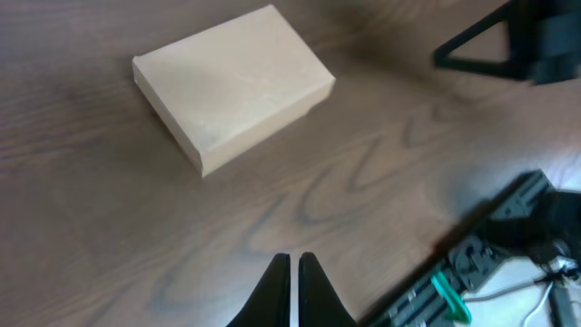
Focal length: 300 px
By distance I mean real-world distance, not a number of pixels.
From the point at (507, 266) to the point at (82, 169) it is 65.7 cm.
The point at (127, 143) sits 38.8 cm from the camera.
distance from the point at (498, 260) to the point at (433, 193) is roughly 13.7 cm
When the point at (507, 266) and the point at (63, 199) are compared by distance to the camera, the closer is the point at (63, 199).
